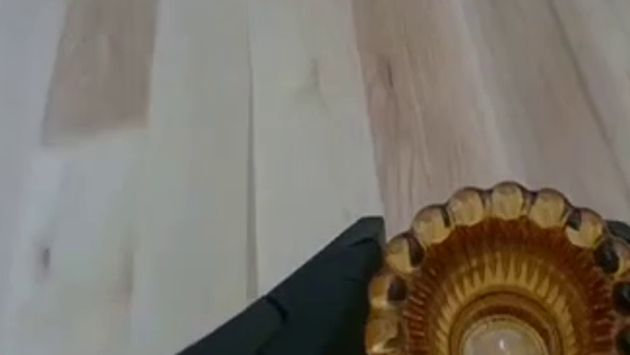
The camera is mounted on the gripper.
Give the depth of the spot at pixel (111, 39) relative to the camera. 29.2 cm.
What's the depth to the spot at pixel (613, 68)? 20.7 cm.
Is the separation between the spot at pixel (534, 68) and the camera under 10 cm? No.
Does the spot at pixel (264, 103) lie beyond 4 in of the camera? Yes.
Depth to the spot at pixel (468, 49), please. 23.1 cm.
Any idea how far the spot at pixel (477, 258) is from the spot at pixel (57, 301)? 18.7 cm.
